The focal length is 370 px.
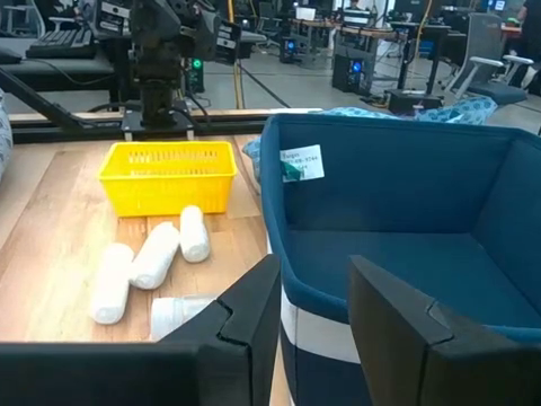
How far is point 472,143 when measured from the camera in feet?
1.276

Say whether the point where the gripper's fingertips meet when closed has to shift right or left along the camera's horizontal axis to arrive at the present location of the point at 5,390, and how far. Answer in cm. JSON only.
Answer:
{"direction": "left", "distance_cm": 4.1}

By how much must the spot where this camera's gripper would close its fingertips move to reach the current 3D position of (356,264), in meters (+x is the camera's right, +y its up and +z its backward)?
(0.008, 0.003, 0.011)

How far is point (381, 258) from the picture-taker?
383 mm

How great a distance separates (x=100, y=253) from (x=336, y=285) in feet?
0.780

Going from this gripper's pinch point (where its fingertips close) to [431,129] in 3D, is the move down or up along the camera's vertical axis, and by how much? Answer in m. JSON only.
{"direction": "up", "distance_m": 0.098}

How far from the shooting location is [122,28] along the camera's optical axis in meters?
0.540

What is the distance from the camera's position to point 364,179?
40.1cm

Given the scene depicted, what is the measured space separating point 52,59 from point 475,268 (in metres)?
1.050

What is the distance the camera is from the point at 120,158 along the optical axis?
478 mm

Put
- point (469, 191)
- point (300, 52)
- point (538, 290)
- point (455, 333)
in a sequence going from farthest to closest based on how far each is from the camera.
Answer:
point (300, 52)
point (469, 191)
point (538, 290)
point (455, 333)

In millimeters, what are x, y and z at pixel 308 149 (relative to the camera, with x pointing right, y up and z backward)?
(40, 56, -384)

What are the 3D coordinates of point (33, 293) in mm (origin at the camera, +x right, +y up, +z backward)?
(-204, -78, -321)

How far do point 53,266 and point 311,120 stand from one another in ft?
0.948

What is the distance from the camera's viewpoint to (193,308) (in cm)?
27.8

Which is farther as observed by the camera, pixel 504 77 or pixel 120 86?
pixel 504 77

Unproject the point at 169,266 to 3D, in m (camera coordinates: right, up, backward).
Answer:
(-0.098, -0.062, -0.361)

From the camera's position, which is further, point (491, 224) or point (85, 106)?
point (85, 106)

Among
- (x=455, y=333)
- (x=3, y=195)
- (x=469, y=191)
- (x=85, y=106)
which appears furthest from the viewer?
(x=85, y=106)

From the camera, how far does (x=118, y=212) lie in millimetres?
428

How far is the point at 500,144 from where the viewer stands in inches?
15.31

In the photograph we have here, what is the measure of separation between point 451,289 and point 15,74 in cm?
98.7

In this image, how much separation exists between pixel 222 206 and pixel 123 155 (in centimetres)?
15.2

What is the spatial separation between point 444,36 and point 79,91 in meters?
4.027

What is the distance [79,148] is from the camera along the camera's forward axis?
616 mm

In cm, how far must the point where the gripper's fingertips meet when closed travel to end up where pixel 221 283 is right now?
24.8

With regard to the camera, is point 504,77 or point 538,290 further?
point 504,77
